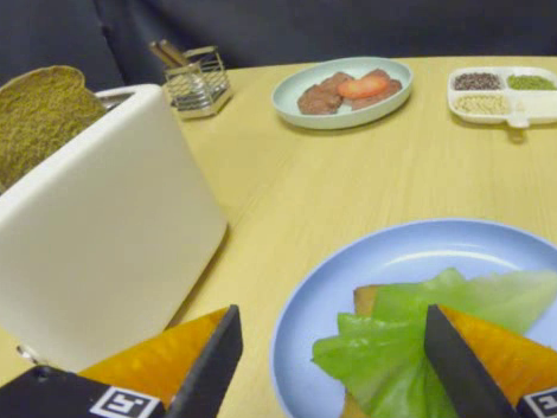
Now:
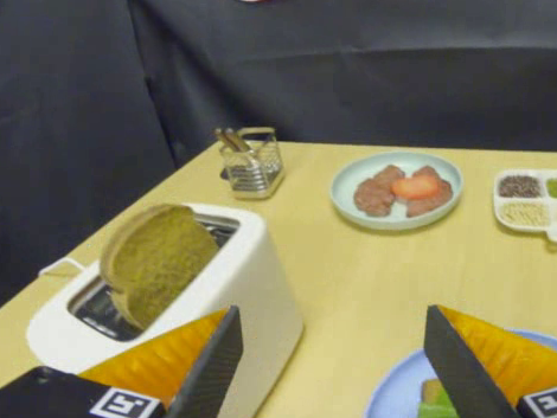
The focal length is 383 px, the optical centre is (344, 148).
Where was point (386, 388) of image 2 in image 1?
[311, 288]
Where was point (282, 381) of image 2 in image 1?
[200, 290]
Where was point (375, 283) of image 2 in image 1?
[312, 181]
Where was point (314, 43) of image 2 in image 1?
out of view
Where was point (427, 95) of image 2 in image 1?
[380, 12]
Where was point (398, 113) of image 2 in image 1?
[353, 33]
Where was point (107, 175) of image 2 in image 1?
hidden
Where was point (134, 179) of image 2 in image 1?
hidden
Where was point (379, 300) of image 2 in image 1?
[315, 197]
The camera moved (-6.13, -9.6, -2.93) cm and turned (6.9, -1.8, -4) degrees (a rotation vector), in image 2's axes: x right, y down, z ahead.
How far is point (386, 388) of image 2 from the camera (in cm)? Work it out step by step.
Same point in image 1: (311, 288)
Lens distortion: too large to triangulate
Depth by eye: about 25.6 cm
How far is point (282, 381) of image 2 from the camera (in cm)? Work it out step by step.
Same point in image 1: (200, 290)
Lens distortion: too large to triangulate
Depth by eye: about 29.5 cm
